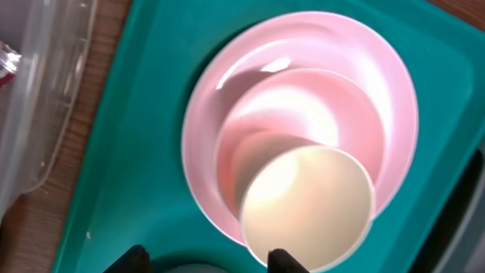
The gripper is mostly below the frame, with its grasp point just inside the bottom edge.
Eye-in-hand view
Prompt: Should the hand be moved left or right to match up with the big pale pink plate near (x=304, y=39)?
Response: right

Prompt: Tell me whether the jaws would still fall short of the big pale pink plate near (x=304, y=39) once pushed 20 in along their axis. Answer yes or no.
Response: no

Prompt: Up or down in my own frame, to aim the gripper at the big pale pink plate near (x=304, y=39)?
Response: up

